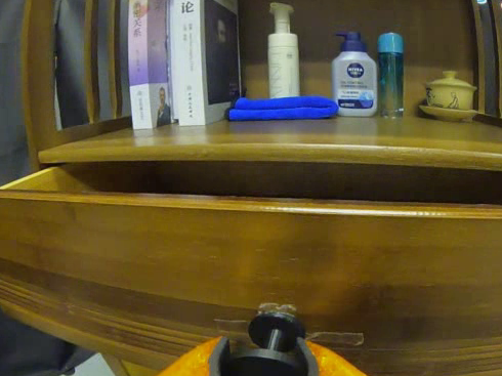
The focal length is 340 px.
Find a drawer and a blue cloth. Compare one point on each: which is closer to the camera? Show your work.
Drawer: pixel (324, 270), depth ≈ 13.4 cm
Blue cloth: pixel (283, 108), depth ≈ 39.1 cm
Depths: 13.4 < 39.1
Closer to the camera: drawer
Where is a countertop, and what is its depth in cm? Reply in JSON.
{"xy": [324, 142], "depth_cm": 23.4}
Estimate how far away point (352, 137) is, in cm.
25.4
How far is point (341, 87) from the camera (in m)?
0.411
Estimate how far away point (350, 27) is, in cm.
46.3
